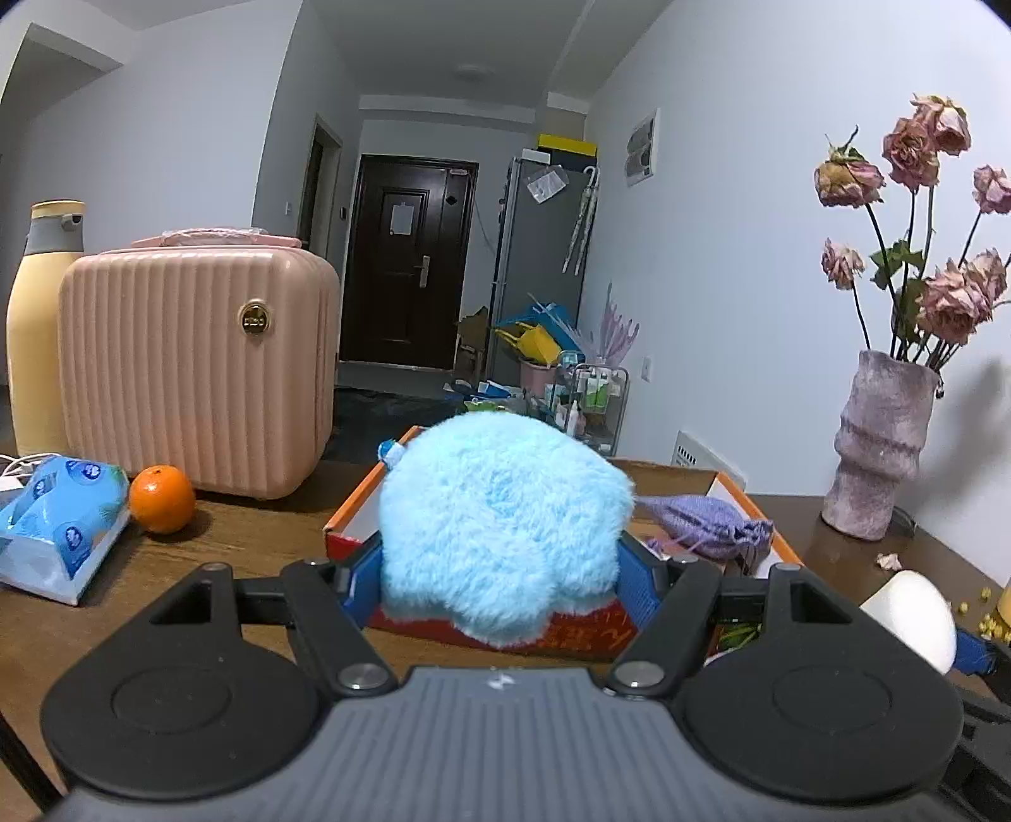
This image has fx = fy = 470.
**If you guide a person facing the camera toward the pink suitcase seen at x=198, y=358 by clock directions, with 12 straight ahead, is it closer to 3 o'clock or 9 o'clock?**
3 o'clock.

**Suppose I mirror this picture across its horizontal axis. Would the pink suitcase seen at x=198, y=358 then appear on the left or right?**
Left.

